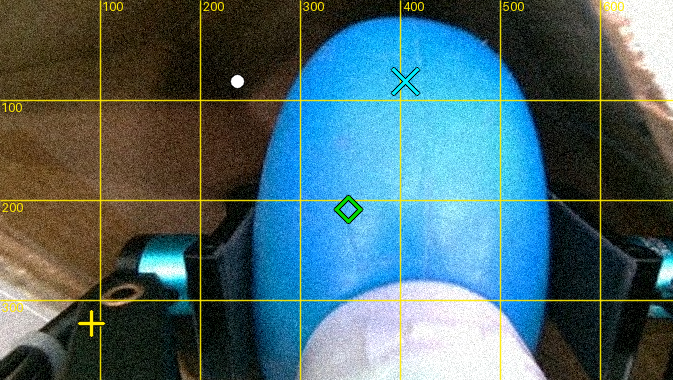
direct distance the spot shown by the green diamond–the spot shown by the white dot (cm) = 17.2
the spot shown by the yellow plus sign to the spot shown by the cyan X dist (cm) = 6.4
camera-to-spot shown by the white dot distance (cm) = 22.5
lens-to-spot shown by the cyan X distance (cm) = 7.8
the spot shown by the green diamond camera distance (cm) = 7.2
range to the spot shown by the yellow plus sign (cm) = 6.2
